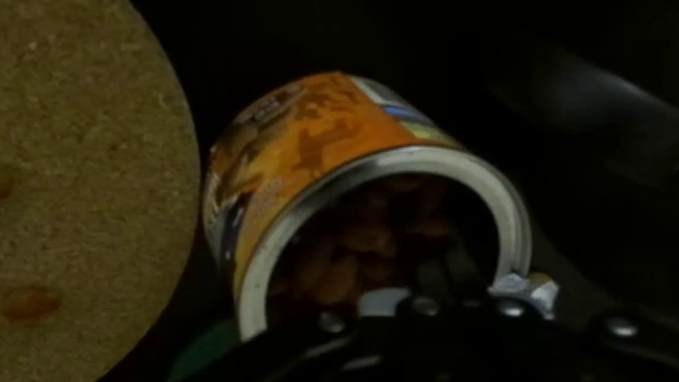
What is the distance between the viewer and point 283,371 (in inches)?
4.12

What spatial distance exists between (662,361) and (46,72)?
154mm

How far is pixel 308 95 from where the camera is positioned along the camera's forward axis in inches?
7.51

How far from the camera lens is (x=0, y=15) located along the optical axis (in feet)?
0.532

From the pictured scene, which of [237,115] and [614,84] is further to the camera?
[237,115]

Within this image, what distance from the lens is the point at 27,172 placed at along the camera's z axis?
0.596 feet

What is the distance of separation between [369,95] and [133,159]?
0.070 meters

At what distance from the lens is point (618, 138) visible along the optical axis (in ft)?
0.527

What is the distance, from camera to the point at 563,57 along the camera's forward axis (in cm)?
16.3

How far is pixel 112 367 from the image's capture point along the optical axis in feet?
0.757

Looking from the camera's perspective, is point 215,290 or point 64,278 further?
point 215,290

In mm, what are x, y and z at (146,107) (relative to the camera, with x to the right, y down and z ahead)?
(-54, -23, 185)

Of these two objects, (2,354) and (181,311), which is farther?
(181,311)

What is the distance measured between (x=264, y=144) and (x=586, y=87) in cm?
8.1

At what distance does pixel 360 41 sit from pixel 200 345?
12.0 cm

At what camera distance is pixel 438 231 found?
19.2cm

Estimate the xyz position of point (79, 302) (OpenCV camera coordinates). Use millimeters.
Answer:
(-82, 35, 206)
